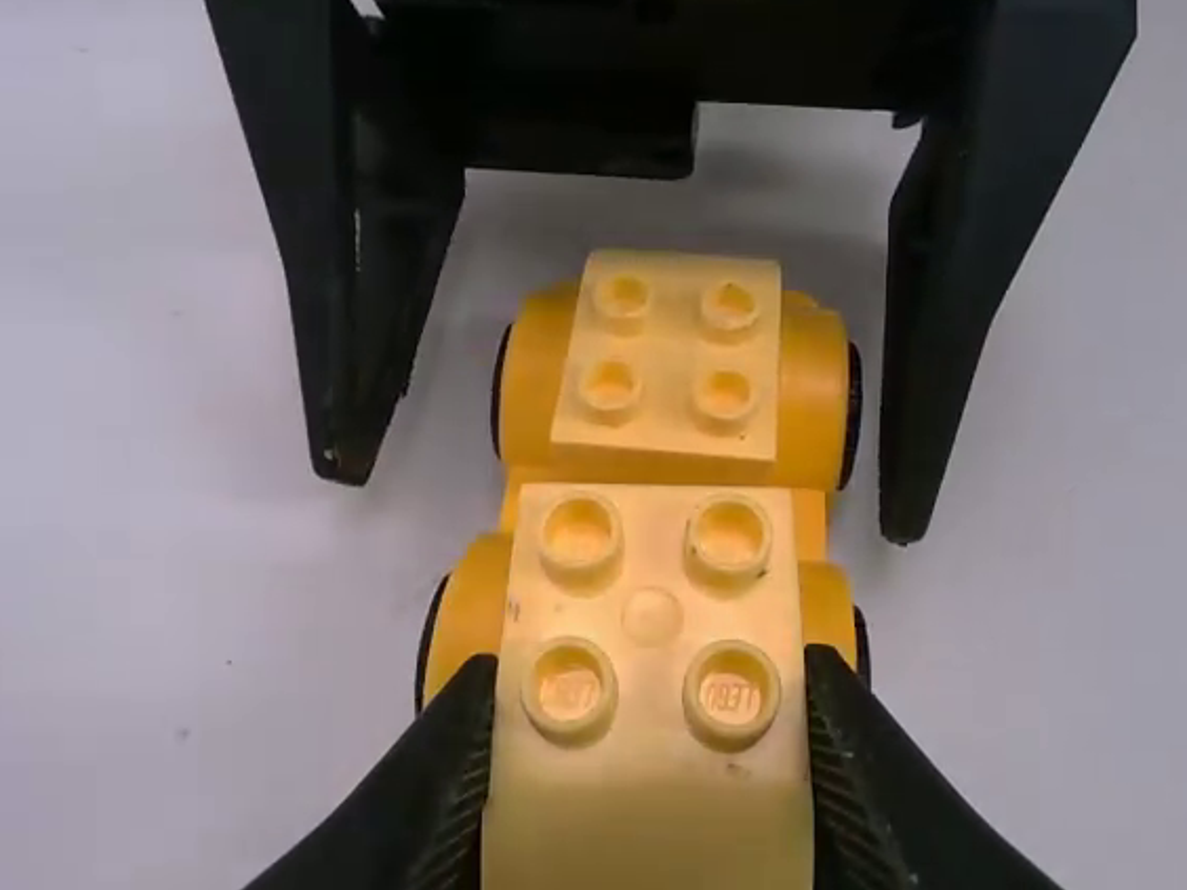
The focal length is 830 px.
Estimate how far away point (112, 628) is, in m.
0.140
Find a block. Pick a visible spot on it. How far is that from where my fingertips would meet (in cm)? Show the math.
Where the fingertips would meet: pixel (657, 697), depth ≈ 9.5 cm
Block: pixel (651, 737), depth ≈ 8.2 cm
Ahead = object depth - fingertip depth = 8.2 - 9.5 = -1.3 cm
Right of the fingertips ≈ -0.1 cm
Down from the fingertips ≈ -0.1 cm
Total distance = sqrt(ahead^2 + right^2 + down^2) = sqrt((-1.3)^2 + (-0.1)^2 + (-0.1)^2) = 1.3 cm
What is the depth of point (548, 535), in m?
0.096
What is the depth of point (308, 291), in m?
0.125
